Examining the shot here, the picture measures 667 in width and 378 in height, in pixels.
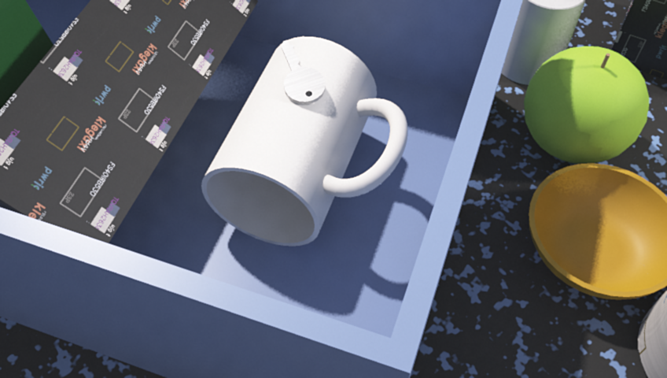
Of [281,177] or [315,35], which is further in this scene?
[315,35]

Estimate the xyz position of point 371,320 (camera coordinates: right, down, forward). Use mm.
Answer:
(21, 74, 397)

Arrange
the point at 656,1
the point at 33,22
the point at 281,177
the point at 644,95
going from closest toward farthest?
the point at 281,177
the point at 33,22
the point at 644,95
the point at 656,1

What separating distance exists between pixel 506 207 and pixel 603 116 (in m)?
0.079

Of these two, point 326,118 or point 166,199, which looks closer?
point 326,118

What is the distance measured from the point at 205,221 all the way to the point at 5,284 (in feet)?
0.401

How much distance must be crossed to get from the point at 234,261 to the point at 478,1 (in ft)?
0.700

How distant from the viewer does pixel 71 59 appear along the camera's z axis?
374 millimetres

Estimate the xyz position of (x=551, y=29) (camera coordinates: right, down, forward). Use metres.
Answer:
(0.141, -0.103, 0.460)

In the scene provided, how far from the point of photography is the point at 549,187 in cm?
42.5

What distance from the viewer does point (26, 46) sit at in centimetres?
38.9

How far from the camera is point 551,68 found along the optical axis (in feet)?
1.419

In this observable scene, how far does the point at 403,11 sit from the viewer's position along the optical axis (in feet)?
1.486

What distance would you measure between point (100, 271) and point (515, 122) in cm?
30.5

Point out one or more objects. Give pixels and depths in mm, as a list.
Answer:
- mug (300,147): 380 mm
- key (301,79): 397 mm
- bowl (602,231): 431 mm

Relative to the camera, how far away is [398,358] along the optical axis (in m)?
0.262

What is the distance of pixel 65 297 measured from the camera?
1.079ft

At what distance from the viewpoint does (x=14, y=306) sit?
14.64 inches
